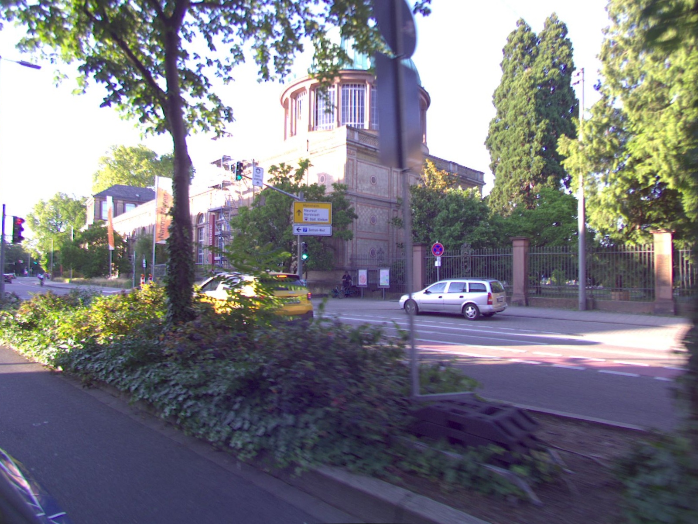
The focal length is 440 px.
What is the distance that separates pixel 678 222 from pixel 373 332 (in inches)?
516

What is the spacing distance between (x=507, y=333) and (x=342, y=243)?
16429 mm

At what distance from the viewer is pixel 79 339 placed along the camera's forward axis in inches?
292

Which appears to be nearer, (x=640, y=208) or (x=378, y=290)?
(x=640, y=208)

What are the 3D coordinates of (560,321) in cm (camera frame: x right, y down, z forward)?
(770, 209, 1553)

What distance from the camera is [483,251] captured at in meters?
23.0

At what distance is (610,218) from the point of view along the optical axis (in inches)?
647

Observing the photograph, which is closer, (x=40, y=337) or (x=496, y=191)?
(x=40, y=337)

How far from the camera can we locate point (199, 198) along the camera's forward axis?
45952mm

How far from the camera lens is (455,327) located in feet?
45.2

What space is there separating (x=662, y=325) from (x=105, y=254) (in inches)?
2455

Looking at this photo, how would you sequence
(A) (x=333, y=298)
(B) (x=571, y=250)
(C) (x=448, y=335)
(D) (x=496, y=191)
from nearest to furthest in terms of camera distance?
(A) (x=333, y=298), (C) (x=448, y=335), (B) (x=571, y=250), (D) (x=496, y=191)

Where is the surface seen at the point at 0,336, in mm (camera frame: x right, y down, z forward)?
(-7410, 1528, 9591)

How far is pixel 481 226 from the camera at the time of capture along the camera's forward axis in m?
23.0

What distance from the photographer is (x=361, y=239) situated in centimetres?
2854

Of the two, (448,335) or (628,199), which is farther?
(628,199)

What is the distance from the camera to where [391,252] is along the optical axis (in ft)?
99.9

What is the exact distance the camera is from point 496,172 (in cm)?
5578

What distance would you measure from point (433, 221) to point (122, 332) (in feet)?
66.7

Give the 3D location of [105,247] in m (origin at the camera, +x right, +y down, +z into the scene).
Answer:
(-32.60, -1.89, 59.85)

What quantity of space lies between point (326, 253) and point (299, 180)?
4.72 metres

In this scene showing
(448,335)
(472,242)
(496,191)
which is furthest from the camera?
(496,191)

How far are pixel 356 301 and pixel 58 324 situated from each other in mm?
17756
